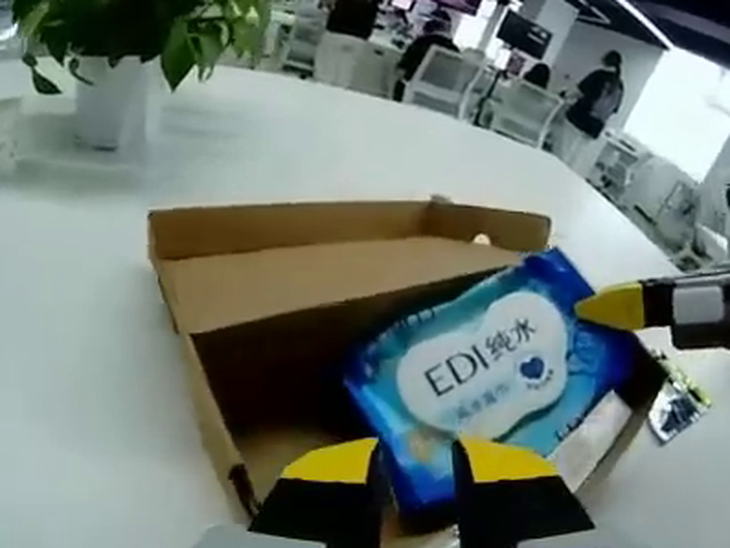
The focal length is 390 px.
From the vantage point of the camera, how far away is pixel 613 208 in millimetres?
927

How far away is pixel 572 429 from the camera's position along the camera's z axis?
0.616 ft

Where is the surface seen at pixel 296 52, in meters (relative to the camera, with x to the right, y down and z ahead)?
(-0.585, -1.706, 2.653)

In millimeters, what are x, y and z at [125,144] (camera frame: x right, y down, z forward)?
(-319, -164, 419)

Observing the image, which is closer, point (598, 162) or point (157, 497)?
point (157, 497)

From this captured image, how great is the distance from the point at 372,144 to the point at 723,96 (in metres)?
5.668

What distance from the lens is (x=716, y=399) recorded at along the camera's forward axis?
0.360m

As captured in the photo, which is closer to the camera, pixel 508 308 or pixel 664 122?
pixel 508 308

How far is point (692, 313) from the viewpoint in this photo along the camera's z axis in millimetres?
158

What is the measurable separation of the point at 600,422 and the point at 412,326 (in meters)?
0.134

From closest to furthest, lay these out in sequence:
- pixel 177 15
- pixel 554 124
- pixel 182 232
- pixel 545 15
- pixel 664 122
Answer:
pixel 182 232
pixel 177 15
pixel 554 124
pixel 664 122
pixel 545 15

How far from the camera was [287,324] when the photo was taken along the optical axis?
7.43 inches

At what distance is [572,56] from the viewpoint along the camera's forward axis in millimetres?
5371

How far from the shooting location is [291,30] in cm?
254.5

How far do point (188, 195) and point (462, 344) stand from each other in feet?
1.071

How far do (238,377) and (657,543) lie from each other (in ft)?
1.122

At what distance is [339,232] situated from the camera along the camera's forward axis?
1.219 ft

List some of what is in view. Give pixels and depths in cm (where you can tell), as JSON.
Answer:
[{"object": "blue wipes pack", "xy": [486, 372], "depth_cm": 20.6}, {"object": "open cardboard shoe box", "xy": [302, 260]}]
